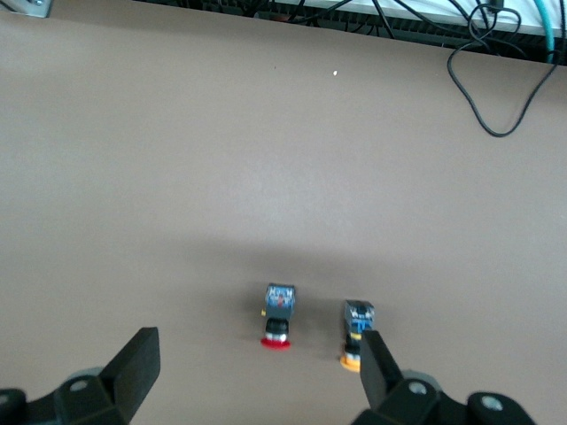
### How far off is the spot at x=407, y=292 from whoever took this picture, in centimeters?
44.6 cm

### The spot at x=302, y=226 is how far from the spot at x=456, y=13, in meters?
0.333 m

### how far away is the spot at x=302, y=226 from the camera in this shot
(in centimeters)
45.0 cm

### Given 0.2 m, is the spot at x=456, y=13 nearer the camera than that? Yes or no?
no

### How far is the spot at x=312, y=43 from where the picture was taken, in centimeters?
45.3 cm

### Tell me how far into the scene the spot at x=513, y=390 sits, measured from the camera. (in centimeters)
44.0 cm

